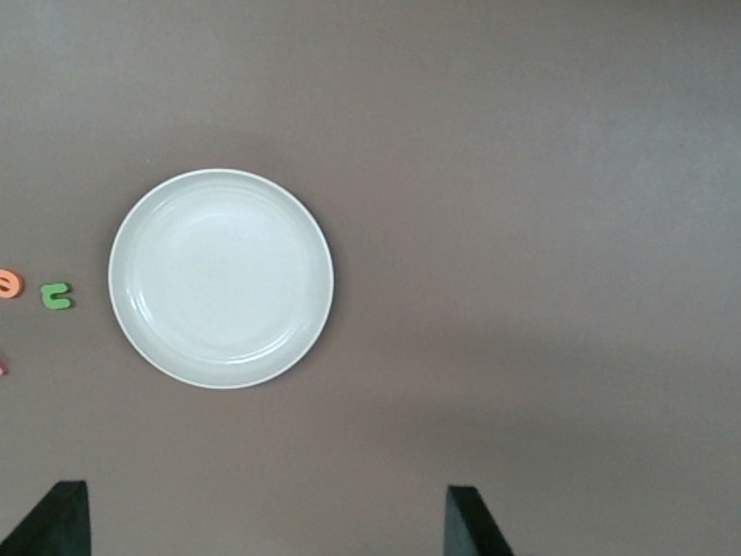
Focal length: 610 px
Width across the beige plate, please. (Unit: inches)
7.9 inches
Depth estimate for the beige plate, please. (Unit: inches)
21.8 inches
